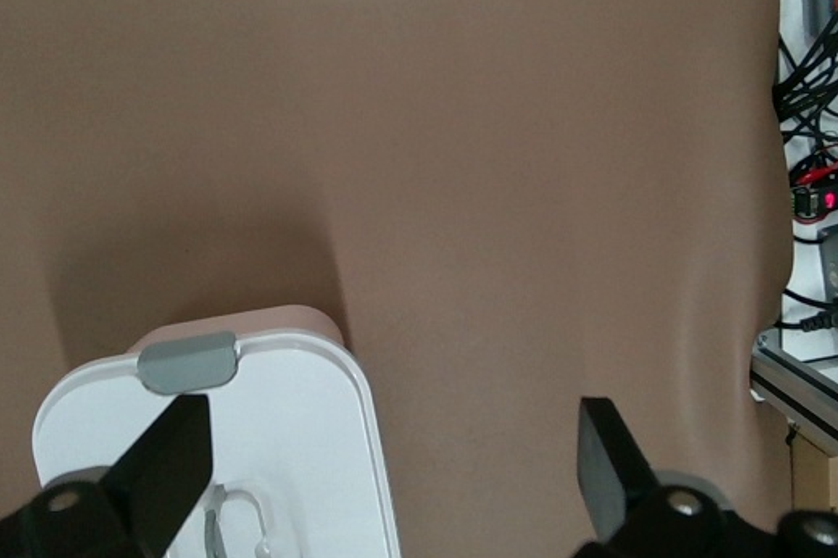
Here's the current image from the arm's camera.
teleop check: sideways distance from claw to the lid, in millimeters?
93 to the left

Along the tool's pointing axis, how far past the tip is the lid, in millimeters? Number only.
279

